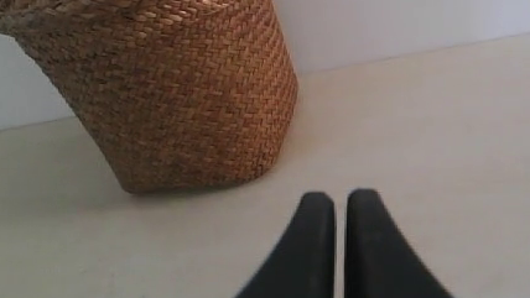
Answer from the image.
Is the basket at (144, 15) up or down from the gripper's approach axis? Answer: Down
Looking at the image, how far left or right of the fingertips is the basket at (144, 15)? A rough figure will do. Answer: 149 mm left
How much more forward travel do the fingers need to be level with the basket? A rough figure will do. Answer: Approximately 360 mm
